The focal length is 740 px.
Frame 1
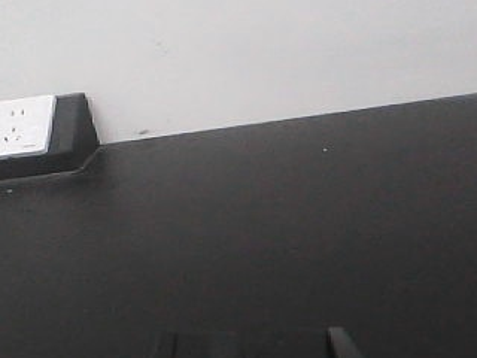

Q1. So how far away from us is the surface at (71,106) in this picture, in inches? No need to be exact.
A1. around 34 inches

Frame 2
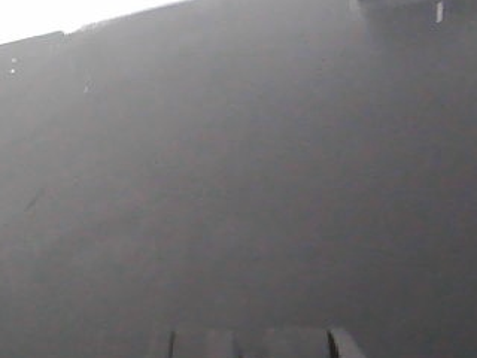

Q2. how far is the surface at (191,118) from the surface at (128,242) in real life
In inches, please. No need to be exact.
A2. around 5 inches

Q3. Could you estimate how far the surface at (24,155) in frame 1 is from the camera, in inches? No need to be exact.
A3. around 32 inches

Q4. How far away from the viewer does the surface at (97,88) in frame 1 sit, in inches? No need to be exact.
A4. around 34 inches

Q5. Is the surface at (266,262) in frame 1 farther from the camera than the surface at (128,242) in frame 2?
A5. yes

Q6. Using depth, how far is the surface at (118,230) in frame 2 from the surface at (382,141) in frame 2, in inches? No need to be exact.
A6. around 7 inches

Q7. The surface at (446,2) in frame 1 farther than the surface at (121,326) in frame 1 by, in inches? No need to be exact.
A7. around 12 inches

